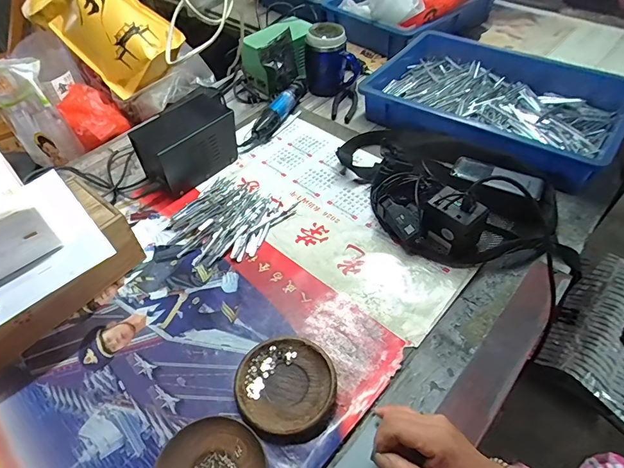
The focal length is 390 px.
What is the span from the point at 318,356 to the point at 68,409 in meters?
0.305

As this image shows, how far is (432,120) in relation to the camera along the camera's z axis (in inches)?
27.86

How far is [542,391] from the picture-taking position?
40.08 inches

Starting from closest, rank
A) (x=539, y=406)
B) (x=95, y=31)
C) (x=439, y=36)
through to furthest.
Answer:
1. (x=95, y=31)
2. (x=439, y=36)
3. (x=539, y=406)

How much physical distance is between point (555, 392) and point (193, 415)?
3.100 ft

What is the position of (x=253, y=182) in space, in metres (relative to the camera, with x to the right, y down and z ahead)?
(-0.105, -0.092, 0.698)

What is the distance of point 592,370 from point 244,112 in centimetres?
102.6

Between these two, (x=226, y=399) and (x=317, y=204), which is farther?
(x=317, y=204)

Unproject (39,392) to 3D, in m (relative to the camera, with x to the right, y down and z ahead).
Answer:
(-0.335, 0.194, 0.467)

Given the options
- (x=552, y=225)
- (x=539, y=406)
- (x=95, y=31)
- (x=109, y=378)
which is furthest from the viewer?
(x=539, y=406)

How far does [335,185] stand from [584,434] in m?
0.911

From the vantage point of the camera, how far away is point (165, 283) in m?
0.568

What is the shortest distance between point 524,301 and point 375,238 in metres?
0.216

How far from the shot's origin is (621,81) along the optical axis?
30.17 inches

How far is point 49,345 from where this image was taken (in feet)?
1.662

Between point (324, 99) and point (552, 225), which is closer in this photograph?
point (552, 225)

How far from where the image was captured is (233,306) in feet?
1.780

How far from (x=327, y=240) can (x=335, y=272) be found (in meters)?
0.062

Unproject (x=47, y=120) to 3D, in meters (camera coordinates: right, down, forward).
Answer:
(-0.561, -0.241, 0.805)

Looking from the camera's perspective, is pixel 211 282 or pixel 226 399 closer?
pixel 226 399

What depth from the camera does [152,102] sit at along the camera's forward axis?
0.833 meters

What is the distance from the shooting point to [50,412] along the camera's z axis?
45.3cm

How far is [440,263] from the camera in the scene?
572 millimetres
